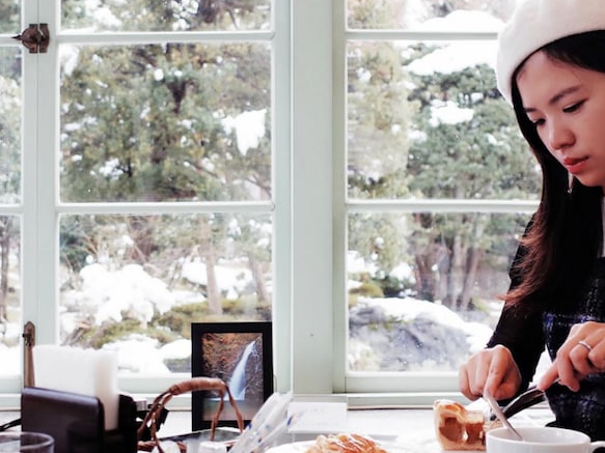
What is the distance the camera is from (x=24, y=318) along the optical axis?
252 cm

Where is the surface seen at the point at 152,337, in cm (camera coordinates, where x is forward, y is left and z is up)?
(256, 38, -28)

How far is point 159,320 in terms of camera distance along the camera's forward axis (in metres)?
2.56

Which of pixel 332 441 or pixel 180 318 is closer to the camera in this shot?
pixel 332 441

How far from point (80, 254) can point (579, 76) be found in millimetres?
1410

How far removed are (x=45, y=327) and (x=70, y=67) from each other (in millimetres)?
664

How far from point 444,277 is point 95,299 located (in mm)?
887

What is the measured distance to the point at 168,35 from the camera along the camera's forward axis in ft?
8.37

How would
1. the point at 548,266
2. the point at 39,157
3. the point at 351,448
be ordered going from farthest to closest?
the point at 39,157
the point at 548,266
the point at 351,448

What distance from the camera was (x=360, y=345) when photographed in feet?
8.56

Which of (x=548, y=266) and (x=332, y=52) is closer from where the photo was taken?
(x=548, y=266)

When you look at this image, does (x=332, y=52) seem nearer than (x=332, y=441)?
No

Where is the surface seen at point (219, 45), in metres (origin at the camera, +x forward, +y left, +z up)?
(2.59, 0.21, 0.46)

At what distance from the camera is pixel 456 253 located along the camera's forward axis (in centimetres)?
263

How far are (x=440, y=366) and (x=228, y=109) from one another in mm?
845

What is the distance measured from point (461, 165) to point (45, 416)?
1707 mm

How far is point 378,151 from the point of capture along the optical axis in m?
2.61

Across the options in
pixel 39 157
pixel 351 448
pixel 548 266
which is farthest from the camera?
pixel 39 157

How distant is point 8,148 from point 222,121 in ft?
1.82

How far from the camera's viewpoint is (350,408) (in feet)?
8.33

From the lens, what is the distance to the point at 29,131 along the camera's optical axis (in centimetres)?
254

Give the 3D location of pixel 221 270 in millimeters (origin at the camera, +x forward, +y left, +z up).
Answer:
(2585, 208, -111)

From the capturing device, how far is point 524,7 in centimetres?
164
